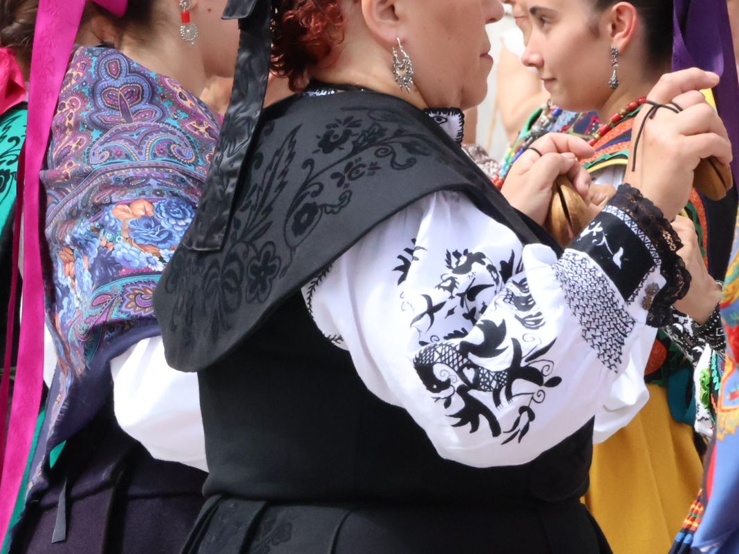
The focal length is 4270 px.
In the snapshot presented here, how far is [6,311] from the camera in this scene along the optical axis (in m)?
6.63

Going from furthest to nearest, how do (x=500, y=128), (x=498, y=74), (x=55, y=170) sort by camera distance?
(x=500, y=128) → (x=498, y=74) → (x=55, y=170)

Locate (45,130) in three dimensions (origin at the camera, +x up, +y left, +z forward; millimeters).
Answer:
(203, 447, 5880)

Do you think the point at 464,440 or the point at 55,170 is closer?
the point at 464,440

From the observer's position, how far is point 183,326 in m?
4.68

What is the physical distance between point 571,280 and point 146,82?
1.72 m

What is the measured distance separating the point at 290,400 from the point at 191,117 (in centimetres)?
133

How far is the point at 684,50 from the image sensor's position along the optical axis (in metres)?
6.96

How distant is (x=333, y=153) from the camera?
14.6ft

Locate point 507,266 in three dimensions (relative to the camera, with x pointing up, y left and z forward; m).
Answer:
(0.01, -0.14, 4.27)

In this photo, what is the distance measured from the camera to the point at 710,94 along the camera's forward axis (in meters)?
6.67

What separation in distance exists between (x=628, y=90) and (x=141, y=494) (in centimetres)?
163

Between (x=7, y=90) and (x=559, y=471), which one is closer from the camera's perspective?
(x=559, y=471)

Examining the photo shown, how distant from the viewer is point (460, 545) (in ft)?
14.9

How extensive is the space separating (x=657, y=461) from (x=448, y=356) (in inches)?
108

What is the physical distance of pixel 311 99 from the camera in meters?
4.64

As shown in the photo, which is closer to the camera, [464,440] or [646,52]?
[464,440]

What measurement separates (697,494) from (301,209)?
8.45 ft

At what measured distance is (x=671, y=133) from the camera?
178 inches

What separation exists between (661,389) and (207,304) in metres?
2.46

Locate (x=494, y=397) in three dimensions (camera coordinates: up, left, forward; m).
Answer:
(-0.12, -0.12, 4.17)

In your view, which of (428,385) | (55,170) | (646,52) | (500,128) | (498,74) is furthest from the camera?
(500,128)

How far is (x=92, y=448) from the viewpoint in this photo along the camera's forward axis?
5849mm
